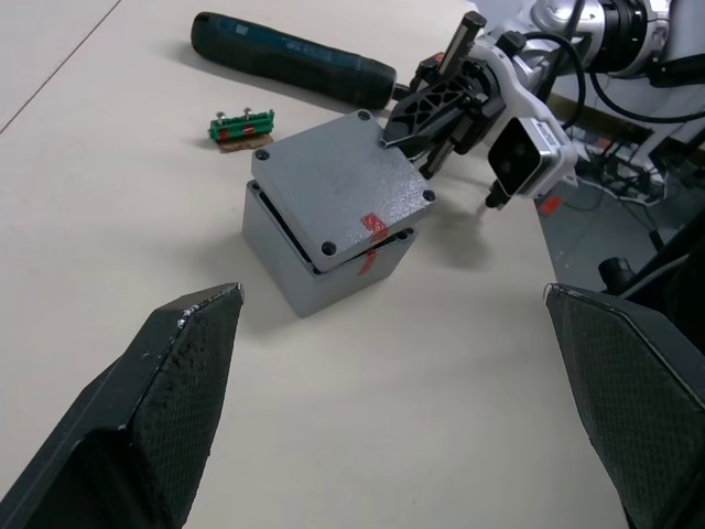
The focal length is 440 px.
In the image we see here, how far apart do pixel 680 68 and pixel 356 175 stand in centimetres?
32.4

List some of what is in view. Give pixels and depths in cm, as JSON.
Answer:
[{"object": "textured square lid", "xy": [344, 187], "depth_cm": 22.2}]

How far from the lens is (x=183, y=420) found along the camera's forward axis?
2.71 inches

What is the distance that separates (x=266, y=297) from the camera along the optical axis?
0.795 ft

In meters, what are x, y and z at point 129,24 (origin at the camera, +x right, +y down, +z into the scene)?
(-0.189, -0.203, 0.360)

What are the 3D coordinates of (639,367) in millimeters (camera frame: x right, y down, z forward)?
(46, 17, 68)

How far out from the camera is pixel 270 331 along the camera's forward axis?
0.759ft

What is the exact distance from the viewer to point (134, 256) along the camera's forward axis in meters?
0.23

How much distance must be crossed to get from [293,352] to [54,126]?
0.21 m

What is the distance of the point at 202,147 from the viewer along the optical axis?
29.6cm

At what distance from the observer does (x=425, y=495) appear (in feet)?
0.66

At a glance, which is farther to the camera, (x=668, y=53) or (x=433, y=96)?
(x=668, y=53)

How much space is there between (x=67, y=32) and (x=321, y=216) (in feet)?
0.94

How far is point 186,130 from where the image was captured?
0.990ft

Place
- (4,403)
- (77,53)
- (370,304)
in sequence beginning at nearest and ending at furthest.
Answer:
(4,403) → (370,304) → (77,53)

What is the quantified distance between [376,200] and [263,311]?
8.6cm

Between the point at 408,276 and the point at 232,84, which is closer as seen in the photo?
the point at 408,276

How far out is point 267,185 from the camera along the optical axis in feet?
0.71
